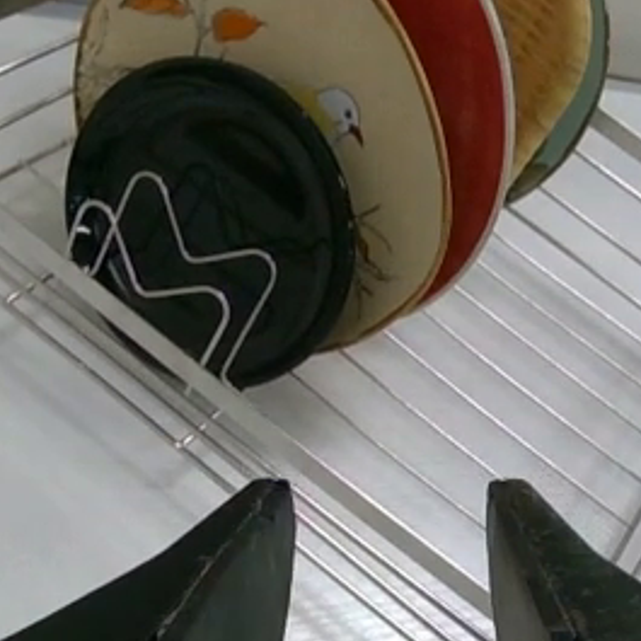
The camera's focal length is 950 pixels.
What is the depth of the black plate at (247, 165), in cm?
43.8
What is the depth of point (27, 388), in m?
0.44
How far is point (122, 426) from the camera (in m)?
0.44
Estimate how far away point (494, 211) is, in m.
0.41
